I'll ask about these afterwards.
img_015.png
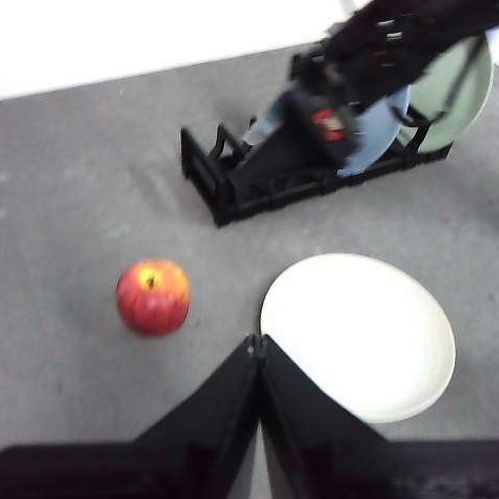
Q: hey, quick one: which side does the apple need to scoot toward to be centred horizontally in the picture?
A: Right
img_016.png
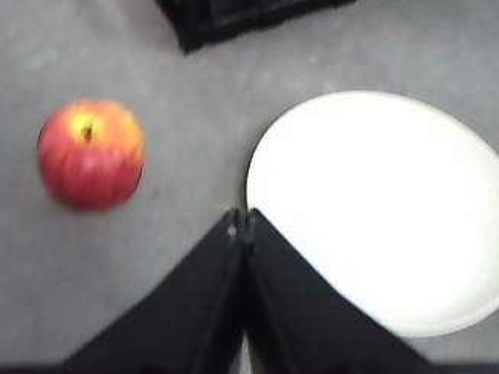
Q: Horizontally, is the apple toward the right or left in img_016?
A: Left
